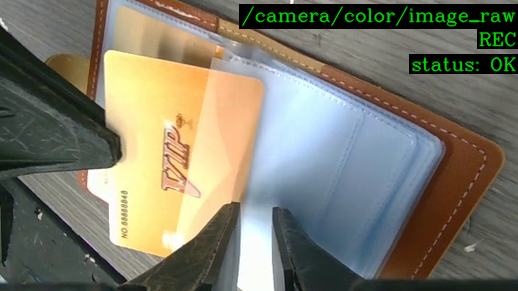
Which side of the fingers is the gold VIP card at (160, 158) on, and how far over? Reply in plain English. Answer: It's 0.03 m left.
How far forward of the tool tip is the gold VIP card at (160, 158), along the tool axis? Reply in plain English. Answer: Around 0.02 m to go.
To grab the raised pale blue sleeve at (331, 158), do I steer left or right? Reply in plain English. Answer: The raised pale blue sleeve at (331, 158)? right.
